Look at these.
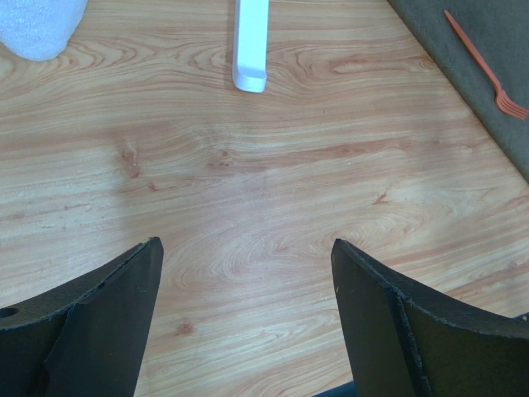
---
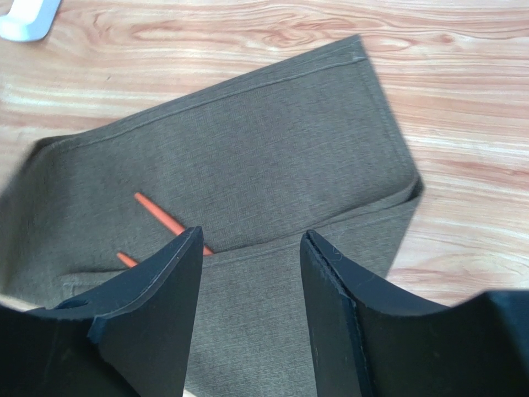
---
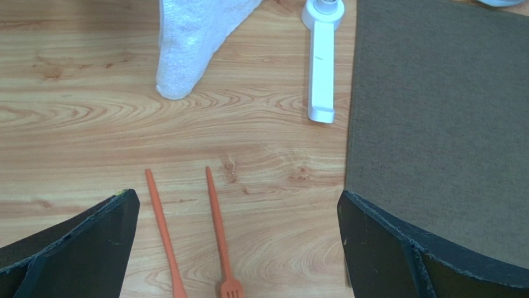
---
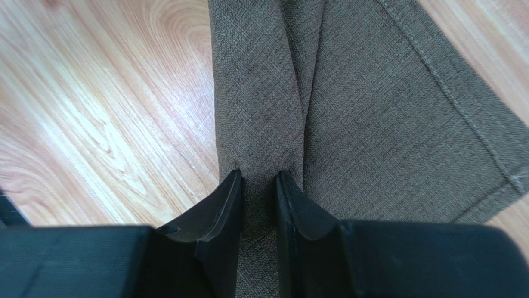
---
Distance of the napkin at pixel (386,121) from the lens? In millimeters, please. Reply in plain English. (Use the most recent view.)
About 154 millimeters from the camera.

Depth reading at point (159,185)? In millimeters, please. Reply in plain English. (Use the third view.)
It's roughly 414 millimeters from the lens.

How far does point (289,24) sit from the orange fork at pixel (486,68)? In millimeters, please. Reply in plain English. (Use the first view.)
It's about 287 millimeters.

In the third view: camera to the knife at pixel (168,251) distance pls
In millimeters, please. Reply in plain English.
Depth: 386 millimeters.

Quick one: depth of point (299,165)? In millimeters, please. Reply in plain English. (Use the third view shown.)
That's 459 millimeters.

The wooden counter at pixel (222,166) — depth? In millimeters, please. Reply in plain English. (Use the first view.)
It's roughly 357 millimeters from the lens.

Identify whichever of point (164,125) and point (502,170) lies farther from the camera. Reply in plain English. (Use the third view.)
The more distant is point (502,170).

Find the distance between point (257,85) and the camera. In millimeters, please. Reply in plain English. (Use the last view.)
I'd say 130 millimeters.

